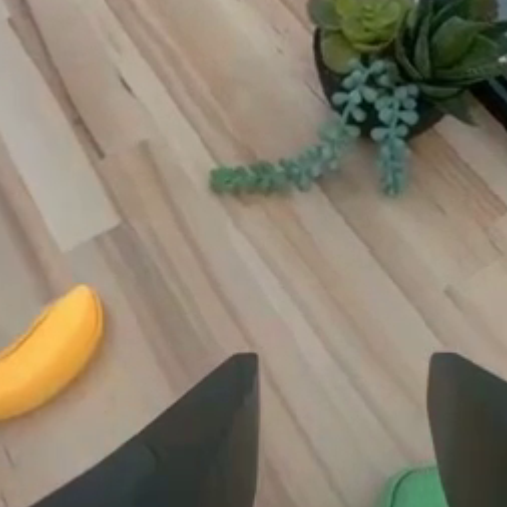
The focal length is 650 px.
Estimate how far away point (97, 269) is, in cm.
39.5
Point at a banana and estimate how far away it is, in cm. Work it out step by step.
Location: (23, 377)
Opposite edges: (15, 342), (53, 394)
Apparent span = √((53 - 15)² + (394 - 342)²) = 64 px
Actual span ≈ 3.4 cm
Distance from the camera = focal length · actual span / apparent span = 650 · 3.4 / 64 = 34.5 cm
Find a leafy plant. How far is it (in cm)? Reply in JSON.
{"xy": [357, 7], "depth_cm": 38.4}
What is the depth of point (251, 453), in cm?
9.1
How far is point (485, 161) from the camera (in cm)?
42.9
